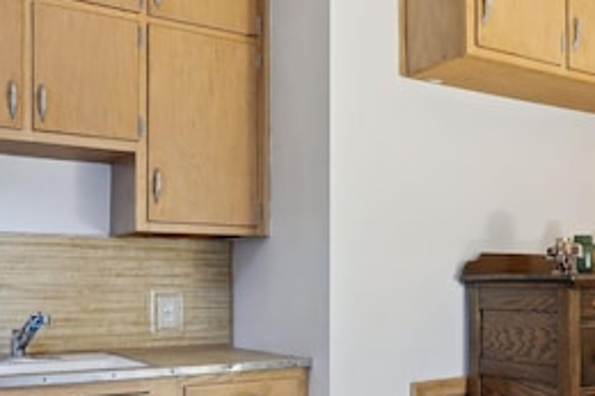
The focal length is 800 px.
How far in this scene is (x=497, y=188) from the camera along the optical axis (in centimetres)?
278

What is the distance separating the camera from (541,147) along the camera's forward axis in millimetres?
2939

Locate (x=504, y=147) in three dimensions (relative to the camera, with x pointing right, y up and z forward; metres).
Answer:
(0.74, 0.18, 2.82)

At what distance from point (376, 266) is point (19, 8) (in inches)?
49.3

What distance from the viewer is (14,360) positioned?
2.42 metres

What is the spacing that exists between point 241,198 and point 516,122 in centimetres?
103

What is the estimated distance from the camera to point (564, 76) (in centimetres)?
260

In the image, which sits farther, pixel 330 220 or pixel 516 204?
pixel 516 204

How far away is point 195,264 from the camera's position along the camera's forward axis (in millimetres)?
2887

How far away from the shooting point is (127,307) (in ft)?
9.09

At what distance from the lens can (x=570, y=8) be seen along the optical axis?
2.61m

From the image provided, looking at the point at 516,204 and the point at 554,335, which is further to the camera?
the point at 516,204

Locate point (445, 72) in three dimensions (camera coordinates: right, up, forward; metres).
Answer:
(0.47, 0.39, 2.53)

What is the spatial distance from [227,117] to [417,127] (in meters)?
0.62

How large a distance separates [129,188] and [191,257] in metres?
0.41

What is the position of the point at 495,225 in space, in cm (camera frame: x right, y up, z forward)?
(70, -10, 276)

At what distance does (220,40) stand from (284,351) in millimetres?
1023

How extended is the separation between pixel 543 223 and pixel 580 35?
0.69 m

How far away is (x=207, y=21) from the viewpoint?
266cm

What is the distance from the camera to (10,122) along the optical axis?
2.35 metres
